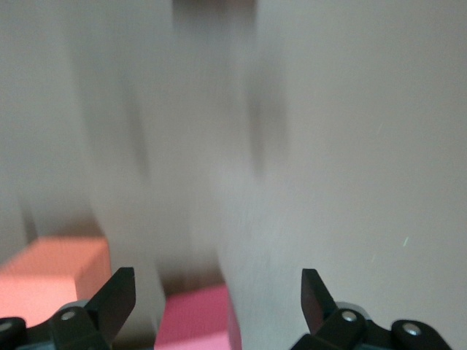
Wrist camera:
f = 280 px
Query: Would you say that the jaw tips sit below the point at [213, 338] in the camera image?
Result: No.
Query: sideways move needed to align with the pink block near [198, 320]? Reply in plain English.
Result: The TCP must translate sideways to align with the pink block near [198, 320], by 2.0cm to the left.
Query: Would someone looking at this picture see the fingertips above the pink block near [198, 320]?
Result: Yes.
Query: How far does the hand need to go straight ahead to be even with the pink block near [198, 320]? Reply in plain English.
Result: Counting only the direction the gripper points, the pink block near [198, 320] is ahead of the jaw tips by 6.0cm.
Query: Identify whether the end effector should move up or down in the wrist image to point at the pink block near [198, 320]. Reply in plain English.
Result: In the gripper's camera frame, the direction toward the pink block near [198, 320] is down.
